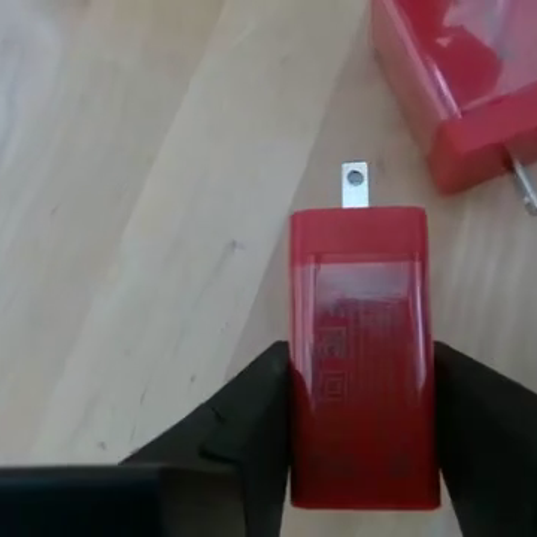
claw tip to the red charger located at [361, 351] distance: 0.8 in
